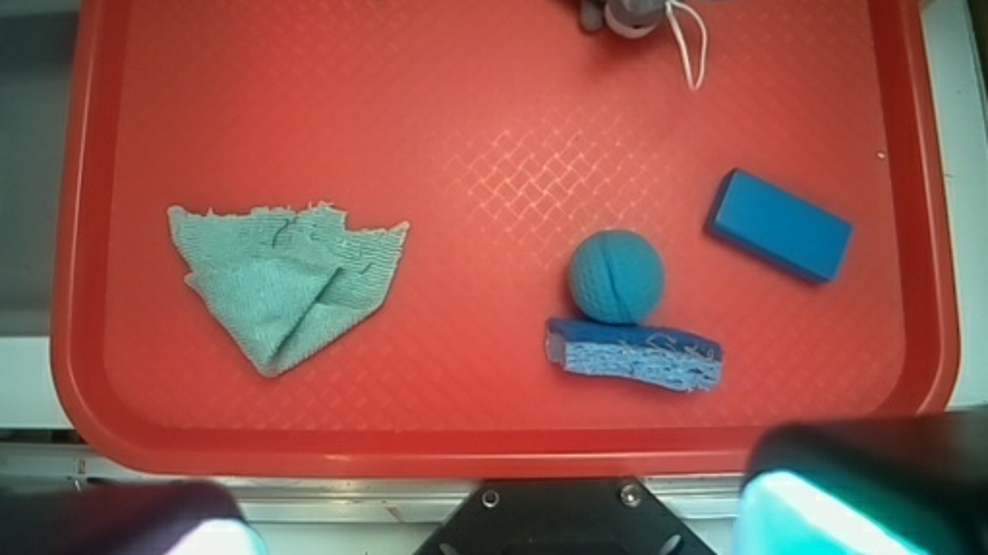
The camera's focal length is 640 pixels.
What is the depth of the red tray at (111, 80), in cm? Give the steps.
Actual span ≈ 41.8 cm
Edges: (64, 163), (938, 163)
Apparent span = 938 - 64 = 874 px
Distance from the camera = focal length * actual span / apparent span = 640 * 41.8 / 874 = 30.6 cm
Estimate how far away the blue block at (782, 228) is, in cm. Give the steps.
Actual span ≈ 6.5 cm
Edges: (717, 197), (844, 258)
Apparent span = sqrt((844 - 717)^2 + (258 - 197)^2) = 141 px
Distance from the camera = focal length * actual span / apparent span = 640 * 6.5 / 141 = 29.5 cm
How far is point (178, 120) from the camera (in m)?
0.308
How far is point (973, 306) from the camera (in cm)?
31.3
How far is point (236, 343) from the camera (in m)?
0.297
